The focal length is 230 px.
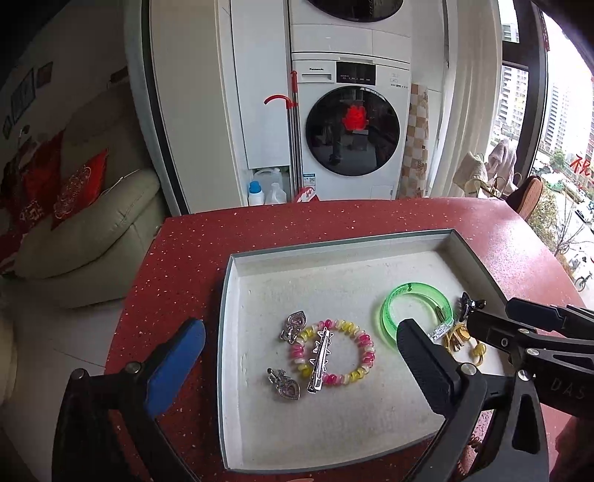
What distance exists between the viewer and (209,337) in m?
0.210

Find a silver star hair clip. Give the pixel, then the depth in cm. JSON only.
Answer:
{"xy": [320, 356], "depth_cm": 17.9}

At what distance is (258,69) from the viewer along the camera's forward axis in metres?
0.785

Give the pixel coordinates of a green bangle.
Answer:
[412, 289]

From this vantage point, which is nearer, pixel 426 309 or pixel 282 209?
pixel 426 309

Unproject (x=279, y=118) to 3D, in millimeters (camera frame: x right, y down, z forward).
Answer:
(-96, -655, 974)

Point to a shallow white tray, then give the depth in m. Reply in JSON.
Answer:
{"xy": [238, 282], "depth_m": 0.254}

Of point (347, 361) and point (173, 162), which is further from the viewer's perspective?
point (173, 162)

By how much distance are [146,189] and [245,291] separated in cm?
78.7

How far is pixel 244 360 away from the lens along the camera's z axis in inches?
7.41

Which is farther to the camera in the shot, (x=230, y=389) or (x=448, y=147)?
(x=448, y=147)

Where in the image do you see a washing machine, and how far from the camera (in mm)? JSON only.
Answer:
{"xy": [353, 126], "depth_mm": 986}

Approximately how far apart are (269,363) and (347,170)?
1147 mm

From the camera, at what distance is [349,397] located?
15.8 cm

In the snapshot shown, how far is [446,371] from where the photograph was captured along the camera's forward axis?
0.062 meters

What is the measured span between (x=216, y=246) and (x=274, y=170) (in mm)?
973

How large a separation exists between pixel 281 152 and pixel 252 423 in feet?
3.828

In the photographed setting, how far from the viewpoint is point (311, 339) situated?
19.5 cm

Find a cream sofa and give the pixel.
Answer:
[85, 237]

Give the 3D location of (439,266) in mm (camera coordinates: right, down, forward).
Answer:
(180, 17, 256)

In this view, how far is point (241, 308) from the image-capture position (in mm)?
232

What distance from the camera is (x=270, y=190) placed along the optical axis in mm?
1122
